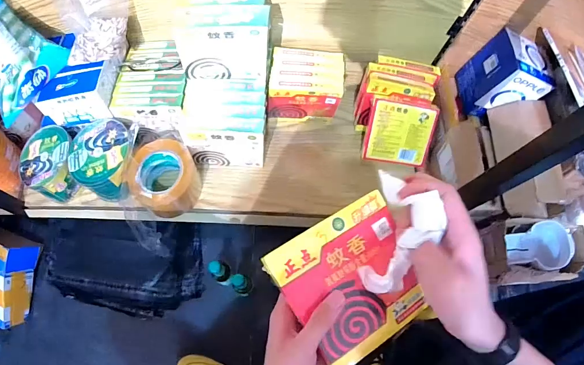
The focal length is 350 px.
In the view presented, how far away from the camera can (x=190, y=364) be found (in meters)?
0.63

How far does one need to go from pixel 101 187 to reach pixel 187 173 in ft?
0.58

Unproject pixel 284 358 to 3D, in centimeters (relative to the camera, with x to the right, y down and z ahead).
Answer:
(-0.9, 15.3, 28.2)

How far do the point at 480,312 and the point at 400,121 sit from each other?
1.574 ft

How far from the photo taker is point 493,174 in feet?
1.40

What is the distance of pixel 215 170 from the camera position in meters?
0.69

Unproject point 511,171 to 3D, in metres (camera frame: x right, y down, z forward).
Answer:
(0.276, -0.025, 0.388)

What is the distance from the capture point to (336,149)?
72.2cm

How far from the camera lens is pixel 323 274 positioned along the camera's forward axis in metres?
0.31

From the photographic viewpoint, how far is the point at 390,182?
1.020 feet

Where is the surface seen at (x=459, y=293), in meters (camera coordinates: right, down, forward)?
(0.136, 0.087, 0.254)

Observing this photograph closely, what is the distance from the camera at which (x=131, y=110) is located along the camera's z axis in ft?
1.91

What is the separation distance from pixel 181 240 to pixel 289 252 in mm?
509

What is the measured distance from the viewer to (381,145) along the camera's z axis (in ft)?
2.27

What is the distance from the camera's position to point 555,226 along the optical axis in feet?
1.83

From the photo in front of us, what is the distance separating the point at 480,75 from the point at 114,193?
2.356 ft
